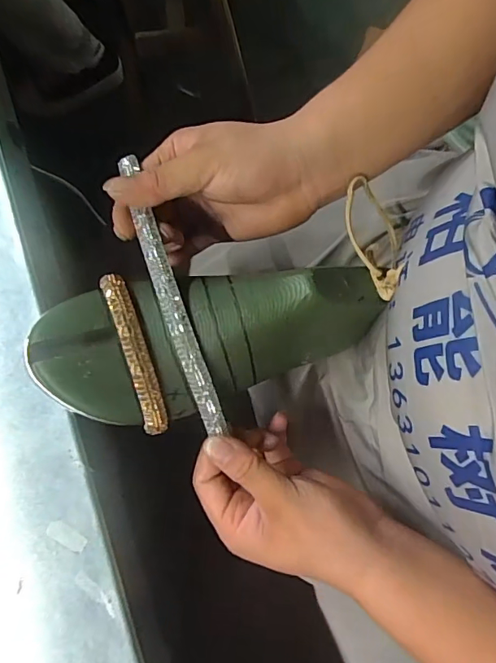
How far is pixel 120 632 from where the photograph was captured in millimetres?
253

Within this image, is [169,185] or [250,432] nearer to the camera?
[169,185]

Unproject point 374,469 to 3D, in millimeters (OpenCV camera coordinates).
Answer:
(95, 103, 354)

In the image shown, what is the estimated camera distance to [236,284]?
0.285 m

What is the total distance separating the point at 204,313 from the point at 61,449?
11.4cm

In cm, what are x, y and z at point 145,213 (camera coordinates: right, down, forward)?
(-6.2, -7.0, 28.4)

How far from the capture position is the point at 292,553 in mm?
286

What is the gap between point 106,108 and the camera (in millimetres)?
1291

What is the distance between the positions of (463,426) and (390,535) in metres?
0.097

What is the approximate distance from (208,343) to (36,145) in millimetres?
1247

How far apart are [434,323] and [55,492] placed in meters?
0.231

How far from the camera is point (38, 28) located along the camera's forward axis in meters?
1.011

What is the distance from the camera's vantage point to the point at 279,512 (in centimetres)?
28.6

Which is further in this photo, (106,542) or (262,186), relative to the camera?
(262,186)

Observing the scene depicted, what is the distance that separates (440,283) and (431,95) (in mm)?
133

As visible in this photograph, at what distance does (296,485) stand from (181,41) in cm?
107.8

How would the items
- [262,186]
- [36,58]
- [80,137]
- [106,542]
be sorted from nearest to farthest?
[106,542]
[262,186]
[36,58]
[80,137]

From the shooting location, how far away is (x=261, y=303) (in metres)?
0.277

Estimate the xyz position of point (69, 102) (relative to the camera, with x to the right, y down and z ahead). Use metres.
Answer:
(-0.462, -0.593, 1.226)

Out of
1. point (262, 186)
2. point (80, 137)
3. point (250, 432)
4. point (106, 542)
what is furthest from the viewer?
point (80, 137)

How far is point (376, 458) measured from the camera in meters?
0.349

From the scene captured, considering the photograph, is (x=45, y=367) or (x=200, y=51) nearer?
(x=45, y=367)

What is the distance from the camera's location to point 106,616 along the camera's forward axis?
25.6 cm
